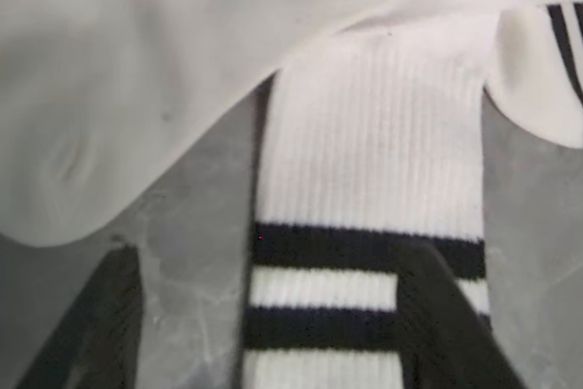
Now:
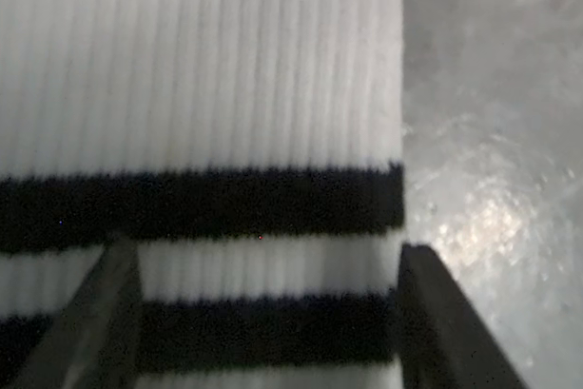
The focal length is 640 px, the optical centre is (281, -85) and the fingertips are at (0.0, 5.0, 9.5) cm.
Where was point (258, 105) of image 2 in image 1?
[409, 196]
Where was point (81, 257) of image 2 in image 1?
[319, 275]
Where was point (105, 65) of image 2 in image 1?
[331, 165]
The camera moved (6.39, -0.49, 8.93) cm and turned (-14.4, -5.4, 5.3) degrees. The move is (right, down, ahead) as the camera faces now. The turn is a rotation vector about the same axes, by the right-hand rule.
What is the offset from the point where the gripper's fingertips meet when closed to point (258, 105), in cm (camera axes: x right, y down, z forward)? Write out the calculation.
Match in image 1: (409, 196)
Lens distortion: small
Without the rotation = (409, 196) rotated by (14.4, 5.4, -5.3) degrees = (479, 10)
Disparity in x = 479 - 258 = 221 px
Pixels from centre = 479 - 281 = 198 px
Depth = (focal length * move right - pixels from centre * move ahead) / disparity = (640 * 6.39 - 198 * 8.93) / 221 = (4089.6 - 1768.14) / 221 = 2321.46 / 221 = 10.5 cm
Right of the camera: about -0.4 cm
Down from the camera: about 2.9 cm
From the fingertips = (right, down, depth) - fingertips = (-0.4, 2.9, 10.5) - (0.0, 5.0, 9.5) = (-0.4, -2.1, 1.0) cm
Would the fingertips close on that exact spot? no
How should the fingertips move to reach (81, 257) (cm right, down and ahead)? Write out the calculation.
Match in image 1: (319, 275)
Lens distortion: small
Without the rotation = (319, 275) rotated by (14.4, 5.4, -5.3) degrees = (397, 82)
Disparity in x = 397 - 81 = 316 px
Pixels from centre = 397 - 281 = 116 px
Depth = (focal length * move right - pixels from centre * move ahead) / disparity = (640 * 6.39 - 116 * 8.93) / 316 = (4089.6 - 1035.88) / 316 = 3053.72 / 316 = 9.7 cm
Right of the camera: about -3.0 cm
Down from the camera: about 4.8 cm
From the fingertips = (right, down, depth) - fingertips = (-3.0, 4.8, 9.7) - (0.0, 5.0, 9.5) = (-3.0, -0.2, 0.2) cm
Would the fingertips close on that exact spot? maybe
